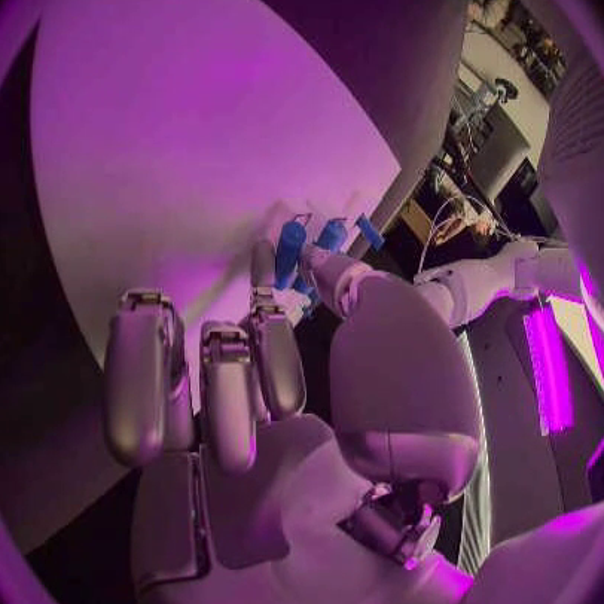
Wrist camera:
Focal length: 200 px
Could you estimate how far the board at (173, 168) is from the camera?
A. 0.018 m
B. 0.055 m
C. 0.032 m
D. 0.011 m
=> B.
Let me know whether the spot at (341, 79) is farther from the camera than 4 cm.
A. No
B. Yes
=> B.
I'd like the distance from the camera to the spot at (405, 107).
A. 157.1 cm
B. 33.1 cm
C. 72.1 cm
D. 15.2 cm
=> D.
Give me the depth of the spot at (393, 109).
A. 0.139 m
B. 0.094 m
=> A.
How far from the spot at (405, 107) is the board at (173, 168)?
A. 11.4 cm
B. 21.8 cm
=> B.
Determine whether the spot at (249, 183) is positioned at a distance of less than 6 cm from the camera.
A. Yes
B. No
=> B.
